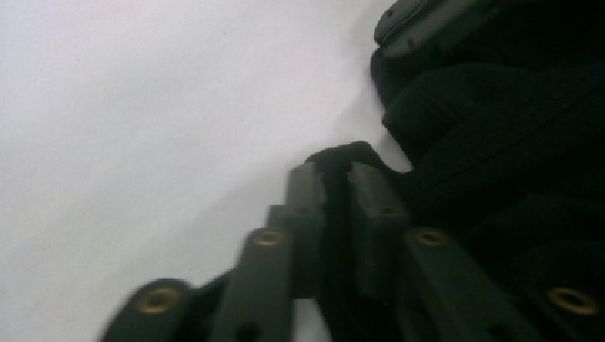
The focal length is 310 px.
Camera-to-pixel column 17, row 168 range?
a) 2 cm
b) 6 cm
c) 3 cm
d) 11 cm
d) 11 cm

Checking: how far is pixel column 260, row 183 from my camera right now?
a) 63 cm
b) 20 cm
c) 12 cm
d) 36 cm
c) 12 cm

Tell me the distance from the viewpoint to pixel column 123, row 33.
a) 24 cm
b) 14 cm
c) 8 cm
d) 4 cm
b) 14 cm

What's the range from the camera to pixel column 86, row 180?
a) 41 cm
b) 6 cm
c) 21 cm
d) 11 cm
d) 11 cm

Could you estimate how far pixel column 193, row 230 is from the camera?
a) 11 cm
b) 22 cm
c) 44 cm
a) 11 cm

